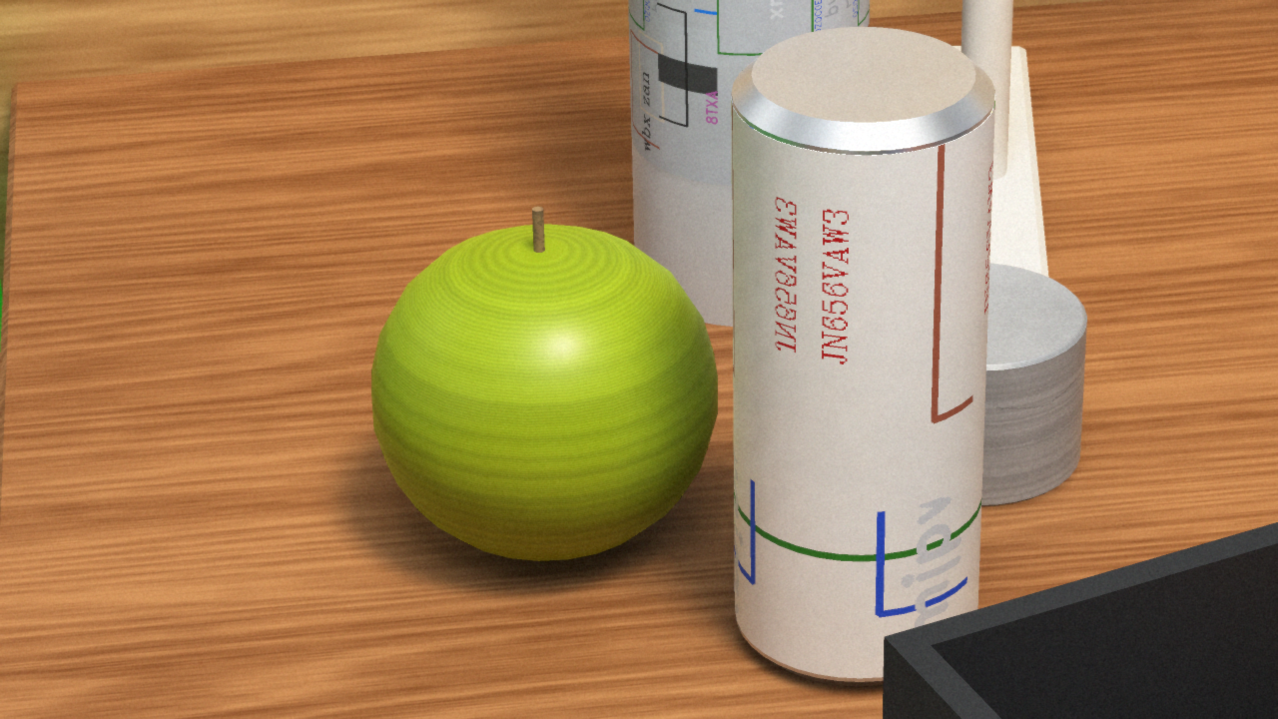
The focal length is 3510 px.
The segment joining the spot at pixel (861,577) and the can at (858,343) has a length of 5.6 cm.
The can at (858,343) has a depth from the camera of 70.5 cm.
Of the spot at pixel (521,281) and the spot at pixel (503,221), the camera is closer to the spot at pixel (521,281).
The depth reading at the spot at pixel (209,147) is 98.3 cm.
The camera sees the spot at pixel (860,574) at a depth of 73.2 cm.
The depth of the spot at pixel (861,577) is 73.3 cm.
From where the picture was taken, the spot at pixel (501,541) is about 77.3 cm away.
